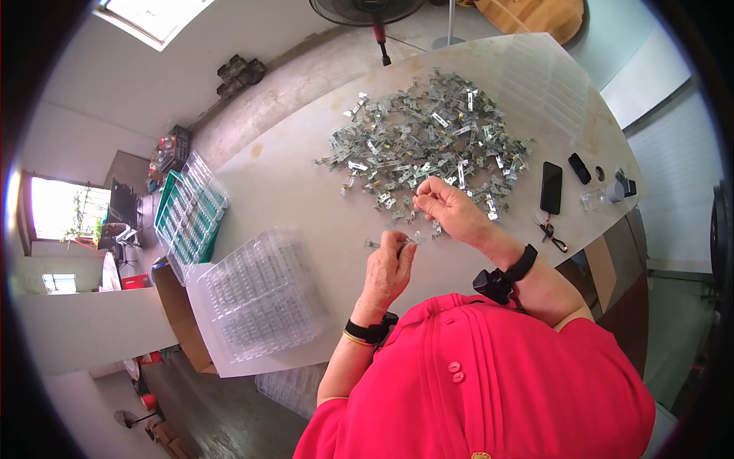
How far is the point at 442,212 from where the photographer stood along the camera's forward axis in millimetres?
330

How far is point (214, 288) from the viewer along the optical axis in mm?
704

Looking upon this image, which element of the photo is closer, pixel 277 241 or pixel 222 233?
pixel 277 241

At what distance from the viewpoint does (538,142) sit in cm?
57.7

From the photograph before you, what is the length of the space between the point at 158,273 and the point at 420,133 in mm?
2253

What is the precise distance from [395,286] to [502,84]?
2.388 ft

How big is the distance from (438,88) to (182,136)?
278.2 cm

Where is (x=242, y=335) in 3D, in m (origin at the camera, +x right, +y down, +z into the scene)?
(-0.440, 0.333, 0.673)

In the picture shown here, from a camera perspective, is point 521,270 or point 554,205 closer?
point 521,270

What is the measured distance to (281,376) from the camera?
0.937m

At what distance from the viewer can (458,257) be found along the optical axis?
0.661 meters

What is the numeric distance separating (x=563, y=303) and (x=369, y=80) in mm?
888

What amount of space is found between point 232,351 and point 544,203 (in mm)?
1162

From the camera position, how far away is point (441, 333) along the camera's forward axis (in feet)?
0.853

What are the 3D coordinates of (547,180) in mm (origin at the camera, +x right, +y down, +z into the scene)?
(558, -182, 578)

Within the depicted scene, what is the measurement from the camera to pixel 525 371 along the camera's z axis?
15.5 centimetres

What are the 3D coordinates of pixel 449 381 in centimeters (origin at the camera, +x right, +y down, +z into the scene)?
(7.6, 14.0, 19.1)

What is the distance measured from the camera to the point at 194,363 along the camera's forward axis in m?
1.281

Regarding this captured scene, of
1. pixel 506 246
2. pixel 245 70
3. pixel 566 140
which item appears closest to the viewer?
pixel 506 246

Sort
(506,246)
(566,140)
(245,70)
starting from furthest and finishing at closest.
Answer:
(245,70) → (566,140) → (506,246)

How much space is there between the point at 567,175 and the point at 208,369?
2361 millimetres

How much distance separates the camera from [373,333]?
393mm

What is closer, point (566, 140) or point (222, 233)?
point (566, 140)
